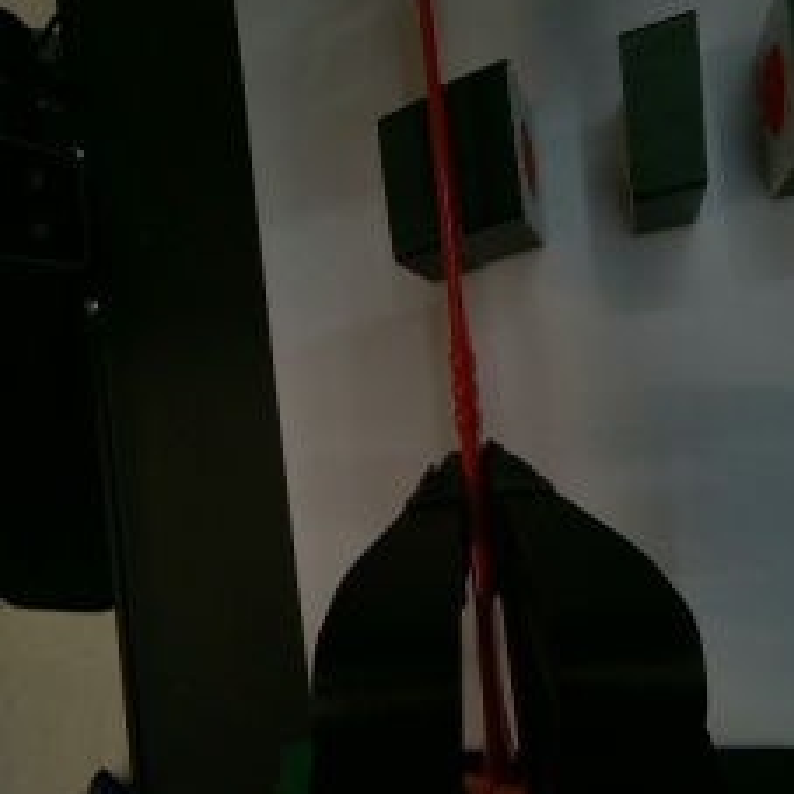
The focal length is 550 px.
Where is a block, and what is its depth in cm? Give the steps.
Pixel: (666, 173)
Endpoints: (627, 124), (701, 120)
Size in the image = √((701 − 627)² + (124 − 120)²) = 74 px
True size ≈ 1.9 cm
Distance = focal length × true size ÷ size in the image = 550 × 1.9 ÷ 74 = 14.1 cm
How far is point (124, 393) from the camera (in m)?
0.267
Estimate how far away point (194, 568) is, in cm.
25.6
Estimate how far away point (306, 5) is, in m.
0.227
